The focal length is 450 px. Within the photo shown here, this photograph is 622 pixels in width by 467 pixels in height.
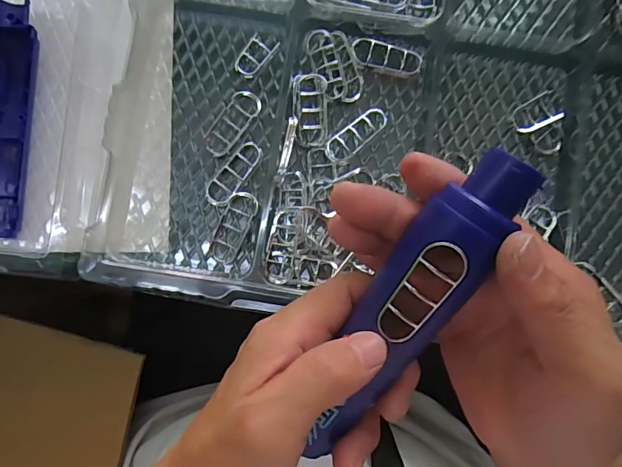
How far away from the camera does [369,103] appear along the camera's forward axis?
1.124 ft

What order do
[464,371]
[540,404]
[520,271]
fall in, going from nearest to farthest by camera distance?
1. [520,271]
2. [540,404]
3. [464,371]

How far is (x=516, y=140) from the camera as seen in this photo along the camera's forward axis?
340 mm

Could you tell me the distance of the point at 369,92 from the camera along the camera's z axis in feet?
1.121

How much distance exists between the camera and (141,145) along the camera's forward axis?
0.328 metres

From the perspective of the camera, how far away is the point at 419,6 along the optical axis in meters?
0.344

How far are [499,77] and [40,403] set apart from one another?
0.494m

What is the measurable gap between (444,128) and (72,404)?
0.407 m

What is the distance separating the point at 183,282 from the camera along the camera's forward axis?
0.966 ft

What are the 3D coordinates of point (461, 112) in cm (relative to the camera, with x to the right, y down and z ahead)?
(11.2, -9.0, 34.3)

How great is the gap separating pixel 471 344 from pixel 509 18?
0.258 meters

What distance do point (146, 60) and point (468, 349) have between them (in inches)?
11.57

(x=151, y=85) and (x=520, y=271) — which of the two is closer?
(x=520, y=271)

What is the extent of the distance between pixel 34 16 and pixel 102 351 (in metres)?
0.284

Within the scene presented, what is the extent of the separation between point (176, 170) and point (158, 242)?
0.055m

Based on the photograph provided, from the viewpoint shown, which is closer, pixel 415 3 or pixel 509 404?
pixel 509 404

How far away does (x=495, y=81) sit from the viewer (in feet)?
1.134

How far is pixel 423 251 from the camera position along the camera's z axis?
0.620 feet

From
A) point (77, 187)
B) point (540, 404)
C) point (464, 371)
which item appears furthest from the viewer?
point (77, 187)

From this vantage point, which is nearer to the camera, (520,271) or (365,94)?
(520,271)

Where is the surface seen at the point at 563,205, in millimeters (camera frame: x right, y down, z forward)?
(180, -20, 329)

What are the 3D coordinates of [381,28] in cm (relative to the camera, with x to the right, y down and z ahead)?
(5.2, -15.2, 34.0)

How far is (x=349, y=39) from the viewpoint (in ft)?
1.100
